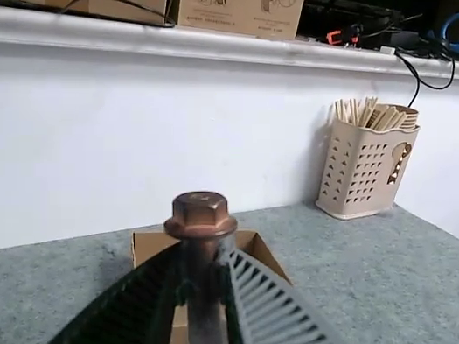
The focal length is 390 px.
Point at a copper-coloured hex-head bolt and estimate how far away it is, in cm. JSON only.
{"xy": [200, 213], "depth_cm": 10.9}
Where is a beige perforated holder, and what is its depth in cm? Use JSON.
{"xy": [367, 159], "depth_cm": 63.8}
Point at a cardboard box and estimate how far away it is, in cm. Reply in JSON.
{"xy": [148, 245], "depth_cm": 46.0}
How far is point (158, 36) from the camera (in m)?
0.449
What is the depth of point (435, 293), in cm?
50.2
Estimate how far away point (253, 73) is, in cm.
56.2
